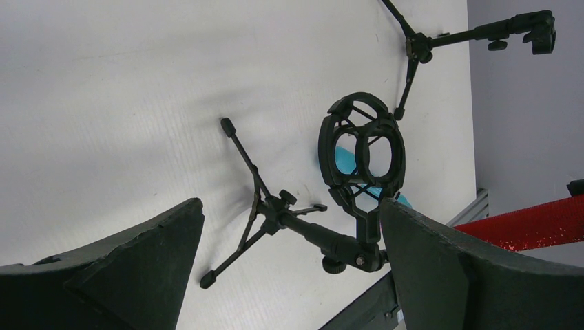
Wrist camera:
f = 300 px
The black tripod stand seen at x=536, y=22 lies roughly 414 mm from the fingertips.
